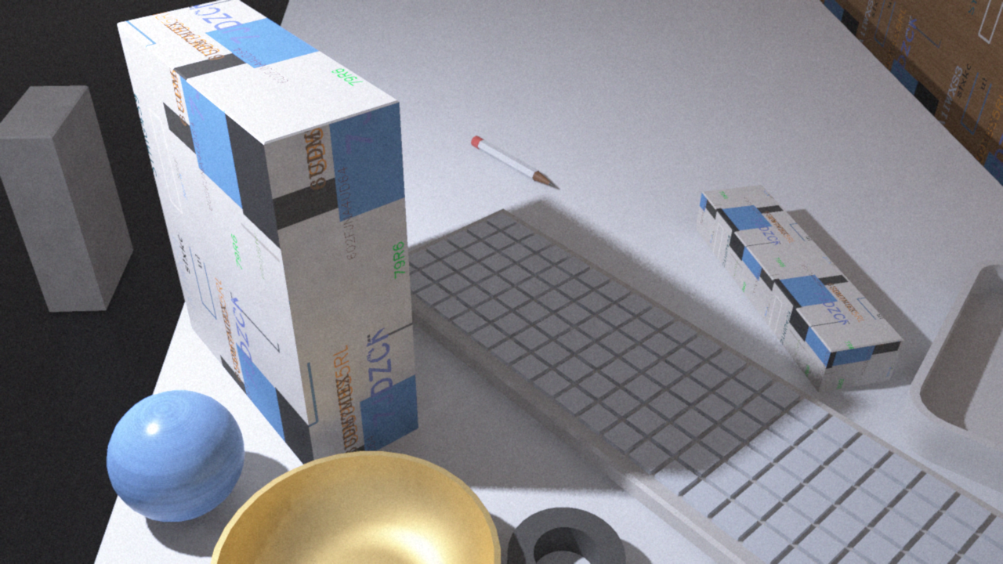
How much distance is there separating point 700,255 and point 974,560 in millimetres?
293

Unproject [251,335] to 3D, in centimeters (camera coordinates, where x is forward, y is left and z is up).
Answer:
(49.4, 13.5, -2.9)

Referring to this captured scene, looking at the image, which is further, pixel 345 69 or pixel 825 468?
pixel 825 468

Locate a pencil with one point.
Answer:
(509,160)

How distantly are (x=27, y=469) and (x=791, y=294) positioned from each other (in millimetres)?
1521

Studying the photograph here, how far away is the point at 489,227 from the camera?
0.675 metres

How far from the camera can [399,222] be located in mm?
444

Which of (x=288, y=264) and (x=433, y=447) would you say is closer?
(x=288, y=264)

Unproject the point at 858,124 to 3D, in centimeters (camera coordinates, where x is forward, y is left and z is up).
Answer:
(85.5, -33.4, 14.7)

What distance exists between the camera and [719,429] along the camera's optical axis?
0.512m

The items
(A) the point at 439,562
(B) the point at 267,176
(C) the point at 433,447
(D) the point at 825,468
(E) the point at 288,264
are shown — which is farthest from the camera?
(C) the point at 433,447

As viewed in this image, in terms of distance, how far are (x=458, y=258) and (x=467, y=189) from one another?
4.88 inches

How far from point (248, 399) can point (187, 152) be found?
0.533 feet

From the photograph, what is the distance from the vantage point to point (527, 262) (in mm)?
639

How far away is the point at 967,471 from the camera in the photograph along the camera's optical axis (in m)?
0.506

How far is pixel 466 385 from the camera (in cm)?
56.3

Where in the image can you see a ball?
[175,456]

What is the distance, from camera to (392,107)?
1.338ft

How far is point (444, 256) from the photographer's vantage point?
2.118ft
